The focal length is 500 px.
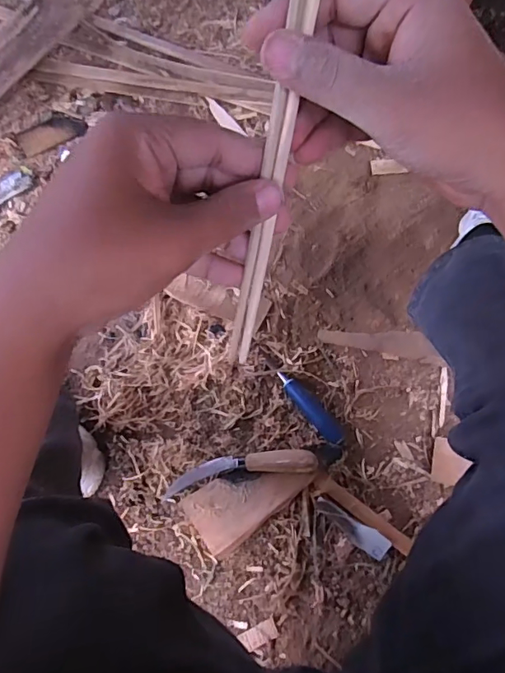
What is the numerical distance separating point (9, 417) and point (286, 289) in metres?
0.575

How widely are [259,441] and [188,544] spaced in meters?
0.158

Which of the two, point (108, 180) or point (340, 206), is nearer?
point (108, 180)

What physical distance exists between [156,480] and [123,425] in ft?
0.311

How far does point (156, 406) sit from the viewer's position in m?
0.722

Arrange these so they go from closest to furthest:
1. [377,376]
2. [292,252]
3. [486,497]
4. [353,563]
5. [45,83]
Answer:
[486,497] < [353,563] < [377,376] < [292,252] < [45,83]

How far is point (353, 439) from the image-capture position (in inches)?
26.46

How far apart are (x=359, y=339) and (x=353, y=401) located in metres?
0.092

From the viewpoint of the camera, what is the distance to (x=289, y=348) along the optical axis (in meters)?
0.728

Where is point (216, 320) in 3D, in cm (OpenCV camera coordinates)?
(-5.2, -2.2, 74.5)

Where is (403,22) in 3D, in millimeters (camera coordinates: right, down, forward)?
(65, -135, 216)

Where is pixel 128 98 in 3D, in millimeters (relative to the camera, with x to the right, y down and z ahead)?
(-217, -421, 916)

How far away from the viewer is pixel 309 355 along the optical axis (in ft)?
2.377

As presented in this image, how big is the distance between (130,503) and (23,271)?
529 millimetres

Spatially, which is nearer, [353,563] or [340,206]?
[353,563]

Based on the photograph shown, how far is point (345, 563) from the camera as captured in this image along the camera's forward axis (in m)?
0.609

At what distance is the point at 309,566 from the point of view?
0.610 metres

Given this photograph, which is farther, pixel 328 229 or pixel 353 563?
pixel 328 229

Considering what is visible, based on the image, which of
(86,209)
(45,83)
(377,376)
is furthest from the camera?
(45,83)

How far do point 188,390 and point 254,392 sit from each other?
0.095 metres

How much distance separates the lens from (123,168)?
0.708 ft

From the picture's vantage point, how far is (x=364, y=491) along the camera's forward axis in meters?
0.642

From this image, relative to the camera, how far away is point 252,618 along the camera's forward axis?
597mm
